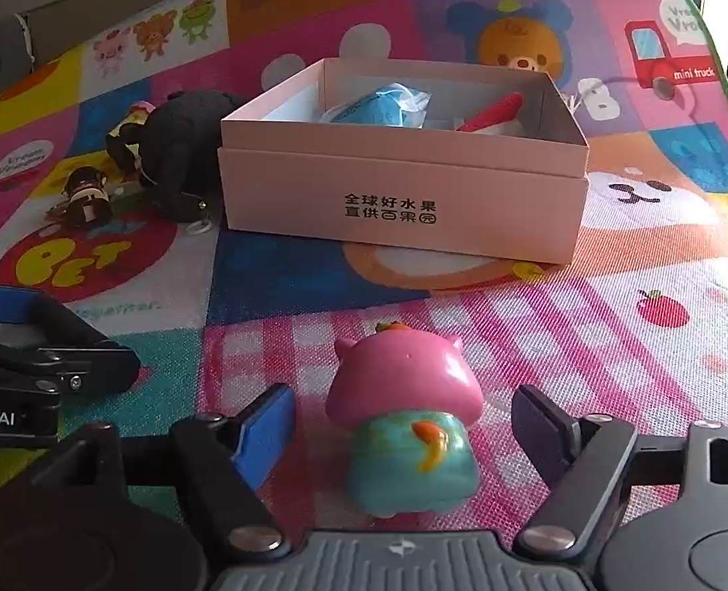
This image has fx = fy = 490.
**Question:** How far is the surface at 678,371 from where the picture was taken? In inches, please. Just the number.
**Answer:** 7.2

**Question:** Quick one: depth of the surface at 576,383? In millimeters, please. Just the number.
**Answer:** 184

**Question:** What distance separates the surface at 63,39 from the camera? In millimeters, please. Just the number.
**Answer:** 1079

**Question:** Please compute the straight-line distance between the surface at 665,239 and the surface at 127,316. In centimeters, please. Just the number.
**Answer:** 31.7

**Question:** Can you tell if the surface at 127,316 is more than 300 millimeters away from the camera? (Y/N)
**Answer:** N

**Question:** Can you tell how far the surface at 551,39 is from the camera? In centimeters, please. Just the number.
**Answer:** 41.9

